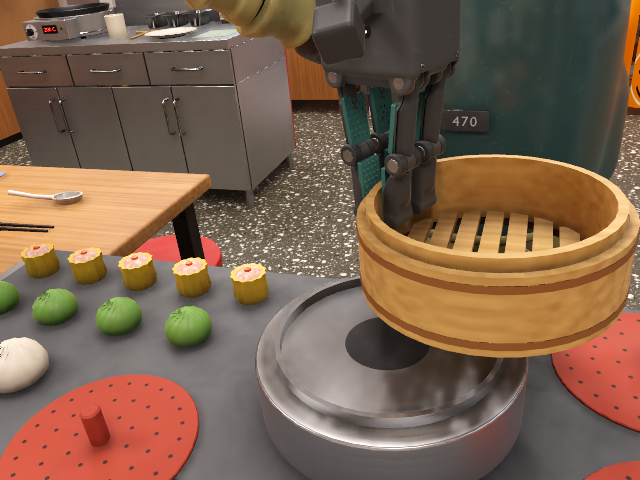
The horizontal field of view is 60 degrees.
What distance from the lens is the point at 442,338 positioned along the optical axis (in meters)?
0.319

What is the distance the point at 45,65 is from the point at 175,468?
282.7 cm

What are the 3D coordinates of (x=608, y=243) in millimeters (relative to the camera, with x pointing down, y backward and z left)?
(2, -303, -156)

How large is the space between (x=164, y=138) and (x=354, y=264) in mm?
1167

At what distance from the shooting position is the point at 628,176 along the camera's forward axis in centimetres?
271.1

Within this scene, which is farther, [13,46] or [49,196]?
[13,46]

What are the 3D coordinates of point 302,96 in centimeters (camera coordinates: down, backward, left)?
(-105.7, -412.2, 12.9)

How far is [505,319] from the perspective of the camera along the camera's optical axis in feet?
0.985

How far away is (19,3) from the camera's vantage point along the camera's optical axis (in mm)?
4635

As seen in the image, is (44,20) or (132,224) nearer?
(132,224)

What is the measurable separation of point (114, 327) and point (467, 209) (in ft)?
1.074

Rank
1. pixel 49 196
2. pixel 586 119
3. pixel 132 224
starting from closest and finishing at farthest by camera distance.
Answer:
pixel 586 119 < pixel 132 224 < pixel 49 196

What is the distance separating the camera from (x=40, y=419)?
42.6 centimetres

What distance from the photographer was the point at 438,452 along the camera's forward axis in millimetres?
319

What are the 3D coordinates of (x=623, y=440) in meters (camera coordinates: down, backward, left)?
(0.132, -0.368, -0.200)

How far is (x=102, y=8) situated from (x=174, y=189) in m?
2.203

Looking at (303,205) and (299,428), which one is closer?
(299,428)

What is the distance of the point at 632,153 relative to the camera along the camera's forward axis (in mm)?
2963

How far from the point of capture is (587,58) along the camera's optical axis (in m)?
0.698

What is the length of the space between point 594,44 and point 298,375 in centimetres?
58.3

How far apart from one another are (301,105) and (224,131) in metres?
1.941

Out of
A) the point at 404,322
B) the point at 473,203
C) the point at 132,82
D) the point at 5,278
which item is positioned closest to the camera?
the point at 404,322

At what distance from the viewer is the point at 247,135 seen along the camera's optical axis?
260.2cm
